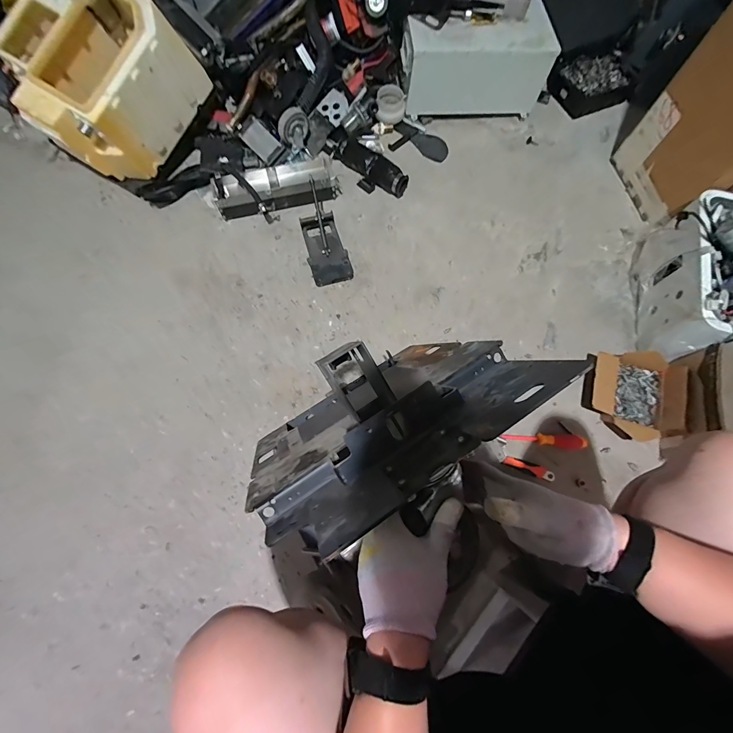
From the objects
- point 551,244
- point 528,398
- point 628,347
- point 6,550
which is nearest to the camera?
point 528,398

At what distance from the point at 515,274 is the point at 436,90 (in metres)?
0.628

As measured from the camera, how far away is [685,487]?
40.7cm

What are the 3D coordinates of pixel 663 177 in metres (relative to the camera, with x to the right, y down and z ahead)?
(0.843, -0.535, 1.002)

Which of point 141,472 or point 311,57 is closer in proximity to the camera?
point 141,472

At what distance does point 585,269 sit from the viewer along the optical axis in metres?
1.016

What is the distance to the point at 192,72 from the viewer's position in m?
0.977

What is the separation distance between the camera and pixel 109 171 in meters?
1.041

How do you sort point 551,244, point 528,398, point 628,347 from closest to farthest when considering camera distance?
point 528,398, point 628,347, point 551,244

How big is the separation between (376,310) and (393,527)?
69.6 centimetres

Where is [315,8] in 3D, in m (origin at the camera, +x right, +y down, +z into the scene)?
(-0.153, -1.063, 1.050)

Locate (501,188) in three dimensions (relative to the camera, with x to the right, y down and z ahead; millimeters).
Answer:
(419, -552, 1094)

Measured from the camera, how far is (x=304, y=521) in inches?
15.38

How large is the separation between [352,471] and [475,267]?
2.624 ft

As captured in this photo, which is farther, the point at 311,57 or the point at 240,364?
the point at 311,57

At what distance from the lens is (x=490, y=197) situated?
42.85 inches

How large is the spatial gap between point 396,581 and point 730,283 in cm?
97.5

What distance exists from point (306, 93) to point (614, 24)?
1005 mm

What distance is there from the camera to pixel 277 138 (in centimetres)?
109.3

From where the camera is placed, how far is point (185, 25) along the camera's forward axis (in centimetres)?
102.4

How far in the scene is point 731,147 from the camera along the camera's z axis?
0.858 m

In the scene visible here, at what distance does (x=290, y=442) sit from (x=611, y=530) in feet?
1.515

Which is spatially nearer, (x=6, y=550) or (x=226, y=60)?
(x=6, y=550)
